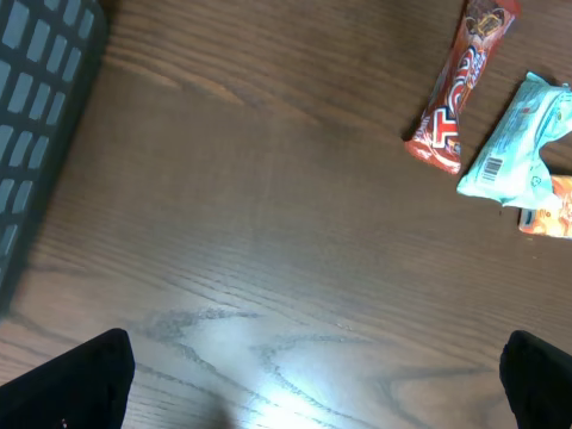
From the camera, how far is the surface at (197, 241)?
14.3 inches

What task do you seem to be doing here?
Probably putting snacks in a basket

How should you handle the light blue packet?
Grip it gently to avoid crushing it

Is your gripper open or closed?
Your gripper is open, with its two fingers far apart.

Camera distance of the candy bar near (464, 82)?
12.8 inches

